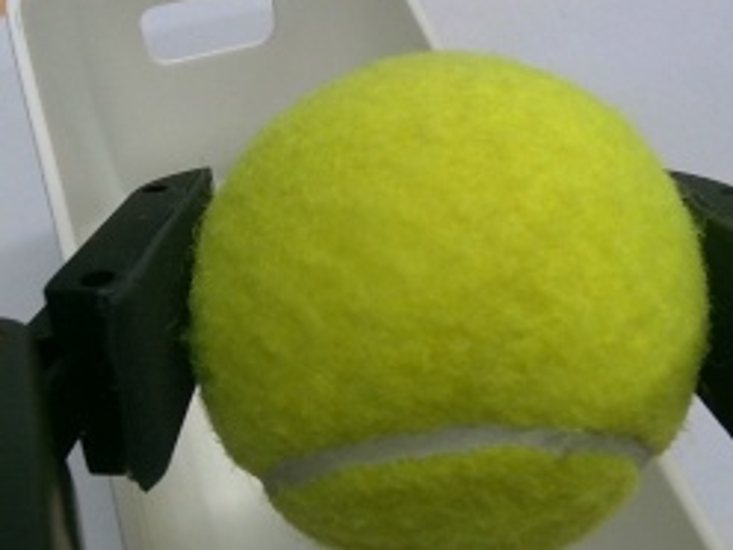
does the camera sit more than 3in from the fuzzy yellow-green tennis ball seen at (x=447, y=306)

Nope

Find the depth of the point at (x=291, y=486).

2.5in

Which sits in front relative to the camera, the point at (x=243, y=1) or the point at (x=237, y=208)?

The point at (x=237, y=208)

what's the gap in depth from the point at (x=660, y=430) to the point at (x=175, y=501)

5.4in

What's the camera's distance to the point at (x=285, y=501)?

2.6in

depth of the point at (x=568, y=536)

2.5in

